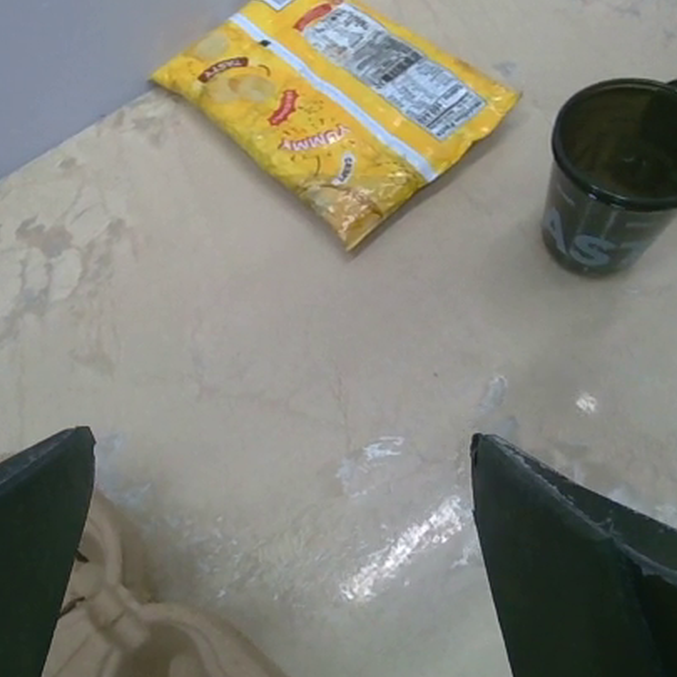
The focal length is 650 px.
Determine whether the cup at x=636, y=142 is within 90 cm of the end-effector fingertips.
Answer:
yes
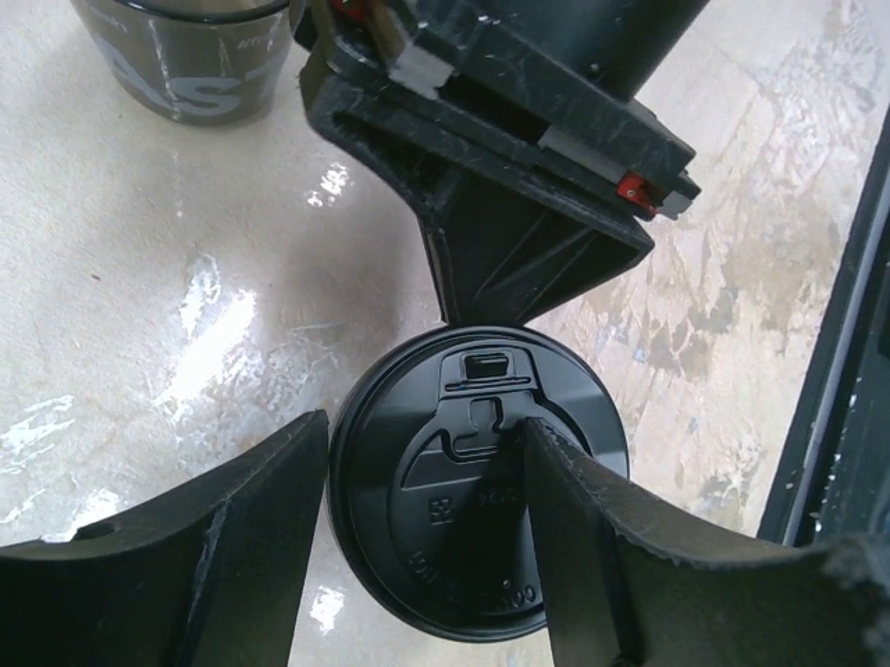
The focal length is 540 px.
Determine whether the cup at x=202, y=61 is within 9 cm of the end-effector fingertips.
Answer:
no
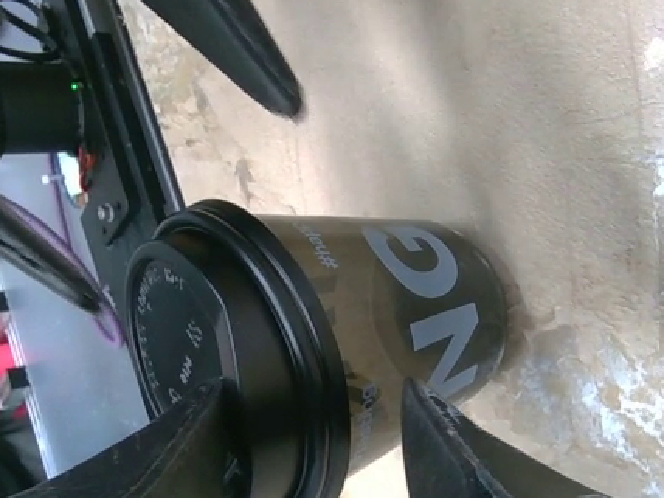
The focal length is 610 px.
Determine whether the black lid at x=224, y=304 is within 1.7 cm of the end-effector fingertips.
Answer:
no
